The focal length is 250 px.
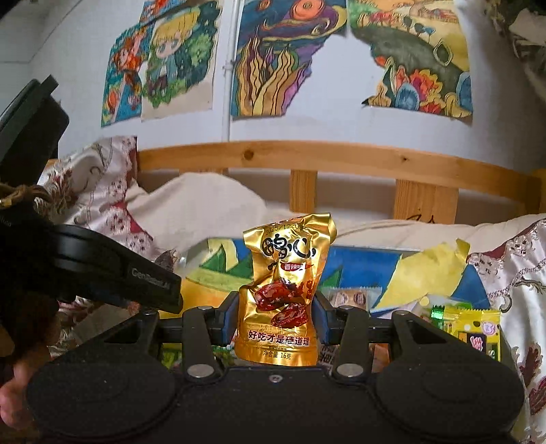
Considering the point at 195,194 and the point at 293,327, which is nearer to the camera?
the point at 293,327

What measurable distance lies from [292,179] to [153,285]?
372mm

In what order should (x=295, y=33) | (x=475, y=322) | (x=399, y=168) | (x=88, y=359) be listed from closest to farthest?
(x=88, y=359), (x=475, y=322), (x=399, y=168), (x=295, y=33)

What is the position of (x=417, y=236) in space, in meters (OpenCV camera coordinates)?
(0.198, 0.000, 0.319)

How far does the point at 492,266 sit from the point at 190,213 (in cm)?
47.0

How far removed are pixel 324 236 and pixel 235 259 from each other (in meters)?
0.218

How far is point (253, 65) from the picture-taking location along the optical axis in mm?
481

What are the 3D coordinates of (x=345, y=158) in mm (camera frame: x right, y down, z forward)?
(119, -133, 412)

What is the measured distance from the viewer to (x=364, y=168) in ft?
1.329

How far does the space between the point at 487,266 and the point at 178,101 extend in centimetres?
72.5

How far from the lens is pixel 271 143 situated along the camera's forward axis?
1.484ft

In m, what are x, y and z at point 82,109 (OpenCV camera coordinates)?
(-0.805, -0.525, 0.728)

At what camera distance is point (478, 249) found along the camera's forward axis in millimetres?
268

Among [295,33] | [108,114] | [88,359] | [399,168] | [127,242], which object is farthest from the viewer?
[108,114]

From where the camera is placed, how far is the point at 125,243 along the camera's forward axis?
1.124ft

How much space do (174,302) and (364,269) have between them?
0.229 meters

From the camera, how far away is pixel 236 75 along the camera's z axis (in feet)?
1.633

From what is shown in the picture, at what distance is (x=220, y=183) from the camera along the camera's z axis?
45.4 cm

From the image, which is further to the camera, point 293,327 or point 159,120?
point 159,120

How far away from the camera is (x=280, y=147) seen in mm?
447

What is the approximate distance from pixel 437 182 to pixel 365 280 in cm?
23.6

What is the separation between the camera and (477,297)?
0.179 metres

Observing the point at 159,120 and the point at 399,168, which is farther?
the point at 159,120
